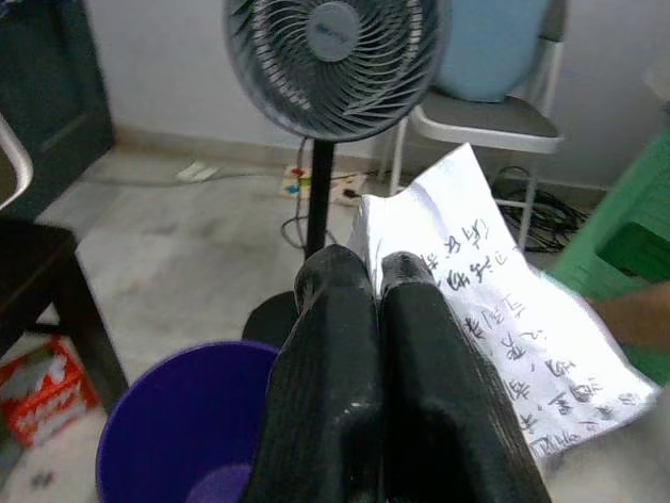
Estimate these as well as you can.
### what is distance between the surface at (476, 326) and the surface at (602, 490)
Measure in m.
0.935 metres.

### For my depth test, please say which of the surface at (476, 326) and the surface at (213, 472) is the farther object.
The surface at (213, 472).

### quick check: the surface at (29, 173) or the surface at (602, 490) closer to cam?
The surface at (29, 173).

### What's the distance from my viewpoint to the surface at (194, 481)? Measure in m.
0.699 metres.

### How far are the surface at (512, 383) and the surface at (29, 173) from each other? Measure in m.
0.521 metres.

### Is the surface at (195, 286) more remote from the camera than the surface at (512, 383)? (yes/no)
Yes.

